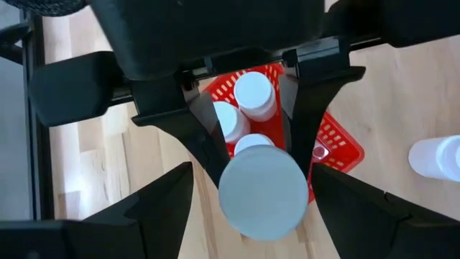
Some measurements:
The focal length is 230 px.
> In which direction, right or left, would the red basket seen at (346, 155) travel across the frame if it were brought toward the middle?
left
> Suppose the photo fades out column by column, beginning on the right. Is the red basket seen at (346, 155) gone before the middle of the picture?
yes
